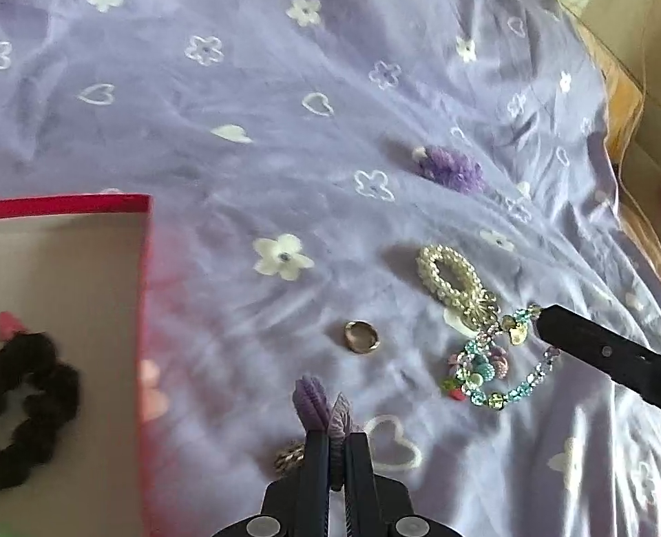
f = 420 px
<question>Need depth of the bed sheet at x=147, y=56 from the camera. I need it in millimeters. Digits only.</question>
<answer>394</answer>
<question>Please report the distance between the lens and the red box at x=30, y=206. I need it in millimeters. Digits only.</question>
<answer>240</answer>
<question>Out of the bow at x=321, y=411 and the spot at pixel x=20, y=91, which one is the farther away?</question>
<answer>spot at pixel x=20, y=91</answer>
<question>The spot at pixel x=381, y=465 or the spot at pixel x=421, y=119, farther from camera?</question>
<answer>spot at pixel x=421, y=119</answer>
